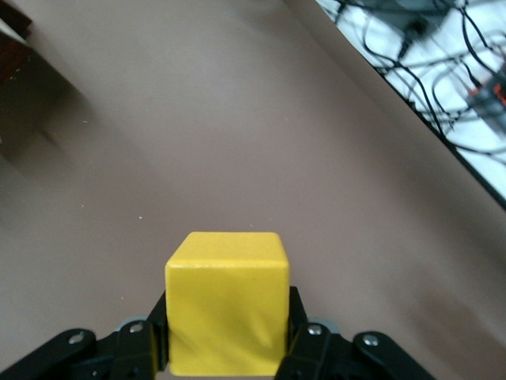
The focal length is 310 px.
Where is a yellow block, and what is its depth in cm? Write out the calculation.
Pixel: (227, 279)
Edge pixels: (167, 304), (288, 304)
Size in pixels = 288 - 167 = 121 px
Actual size ~ 4.9 cm
Depth = focal length * actual size / size in pixels = 310 * 4.9 / 121 = 12.6 cm
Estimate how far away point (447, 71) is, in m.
0.50
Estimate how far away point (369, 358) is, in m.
0.10
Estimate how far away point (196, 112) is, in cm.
51.4
